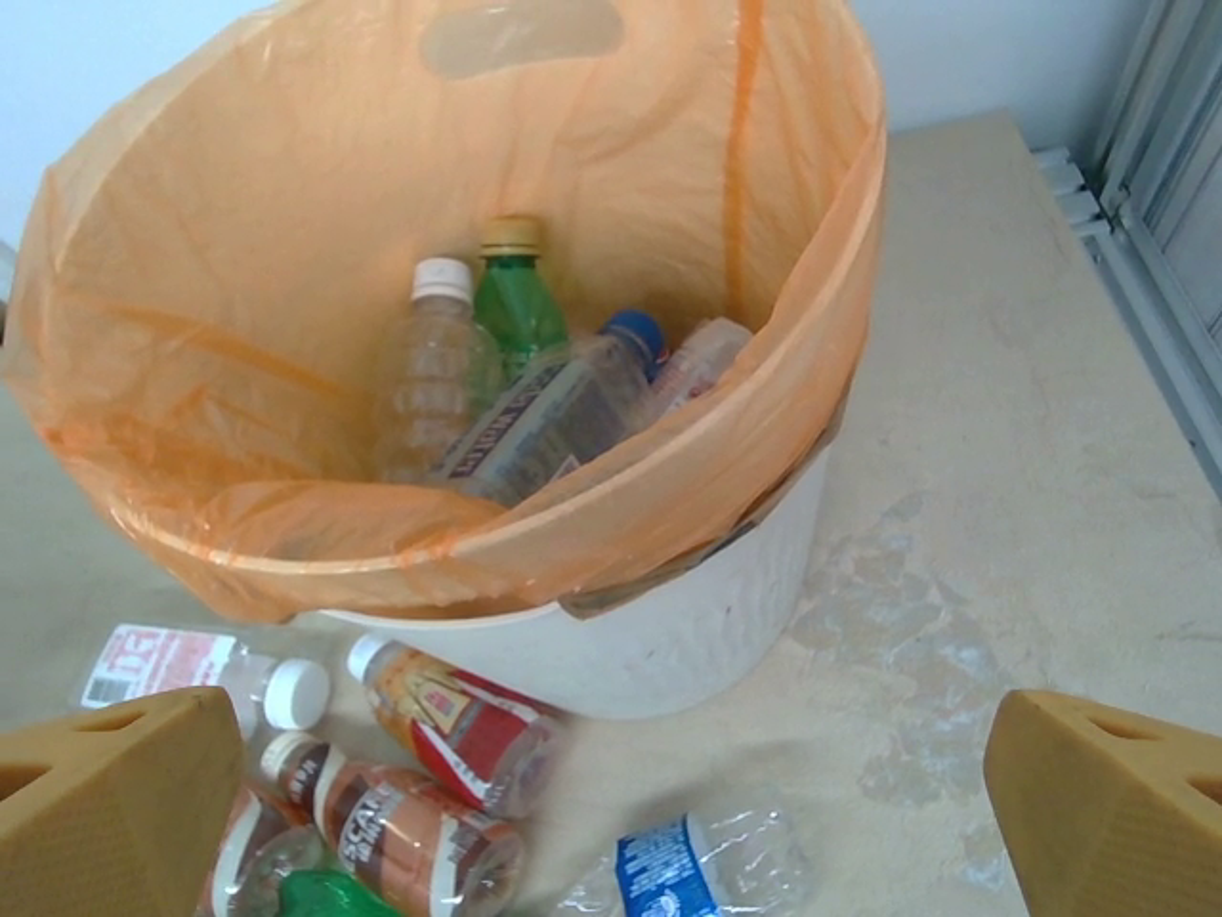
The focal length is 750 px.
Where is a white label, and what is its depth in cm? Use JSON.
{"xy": [146, 660], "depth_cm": 46.1}
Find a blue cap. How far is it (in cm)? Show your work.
Location: (634, 325)
Edges: (615, 315), (661, 358)
Size in pixels = √((661 − 615)² + (358 − 315)²) = 63 px
Actual size ≈ 3.1 cm
Depth = focal length × actual size / size in pixels = 750 × 3.1 / 63 = 36.9 cm
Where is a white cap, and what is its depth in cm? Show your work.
Location: (298, 688)
Edges: (296, 660), (296, 728)
Size in pixels = 728 − 660 = 68 px
Actual size ≈ 3.9 cm
Depth = focal length × actual size / size in pixels = 750 × 3.9 / 68 = 43.0 cm
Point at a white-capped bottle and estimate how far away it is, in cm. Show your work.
Location: (440, 363)
Edges: (377, 368), (501, 373)
Size in pixels = √((501 − 377)² + (373 − 368)²) = 124 px
Actual size ≈ 6.0 cm
Depth = focal length × actual size / size in pixels = 750 × 6.0 / 124 = 36.3 cm
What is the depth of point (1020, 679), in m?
0.389
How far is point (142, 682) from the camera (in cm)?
45.3
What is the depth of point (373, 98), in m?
0.326
